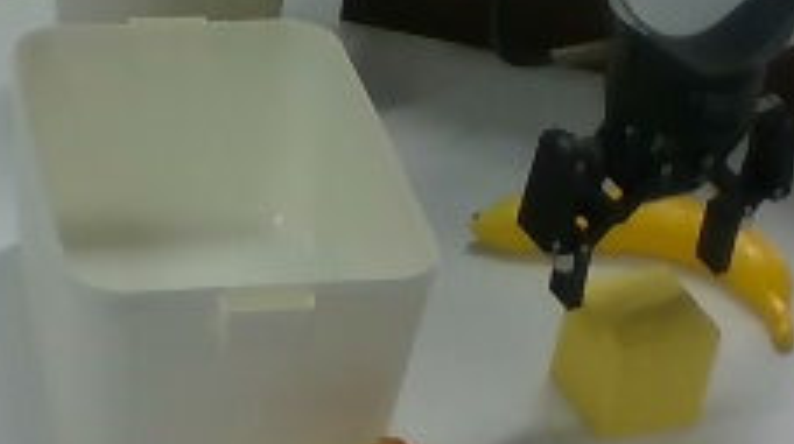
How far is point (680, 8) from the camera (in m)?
0.850
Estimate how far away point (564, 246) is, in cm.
107.4
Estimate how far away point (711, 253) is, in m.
1.134
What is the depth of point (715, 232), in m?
1.128
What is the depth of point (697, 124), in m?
1.023
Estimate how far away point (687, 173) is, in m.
1.074
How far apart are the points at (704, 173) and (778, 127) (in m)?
0.044
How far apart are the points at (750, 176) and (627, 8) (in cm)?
16.1
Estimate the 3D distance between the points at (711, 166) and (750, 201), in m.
0.051
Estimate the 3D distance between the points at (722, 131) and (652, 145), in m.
0.039
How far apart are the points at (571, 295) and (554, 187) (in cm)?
7.4
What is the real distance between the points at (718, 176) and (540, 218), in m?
0.093
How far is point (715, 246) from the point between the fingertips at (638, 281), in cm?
4.6
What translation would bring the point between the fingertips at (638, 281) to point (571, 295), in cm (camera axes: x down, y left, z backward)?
0.5, 4.0, 3.0
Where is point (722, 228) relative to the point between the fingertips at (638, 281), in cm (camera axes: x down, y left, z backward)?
-2.8, -4.4, 0.2
